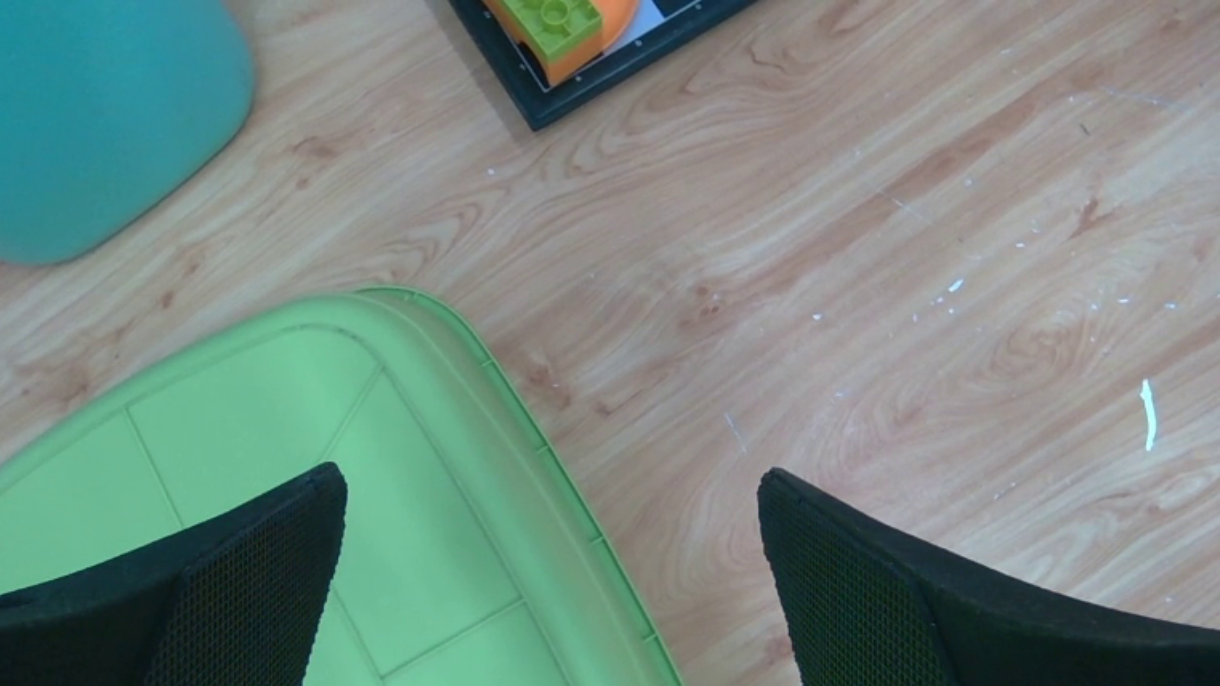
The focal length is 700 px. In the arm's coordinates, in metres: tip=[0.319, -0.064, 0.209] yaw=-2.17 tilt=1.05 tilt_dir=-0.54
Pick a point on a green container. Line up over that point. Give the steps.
Green container: at (491, 665)
Spot straight below the gripper: (590, 496)
Gap right in the picture ~ -0.033 m
Gap up in the picture ~ -0.065 m
Picture right, in the arm's axes = (cos(yaw), sin(yaw)) = (cos(-2.17), sin(-2.17)) = (-0.564, -0.826)
Picture up, in the arm's axes = (-sin(yaw), cos(yaw)) = (0.826, -0.564)
Move = gap right * picture right + gap up * picture up = -0.033 * (-0.564, -0.826) + (-0.065) * (0.826, -0.564) = (-0.035, 0.064) m
Target = tip + move = (0.319, -0.064) + (-0.035, 0.064) = (0.284, 0.000) m
Distance to move = sqrt((-0.035)**2 + 0.064**2) = 0.073 m
Lined up before the move (within 0.02 m)? 0.073 >= 0.02, so no
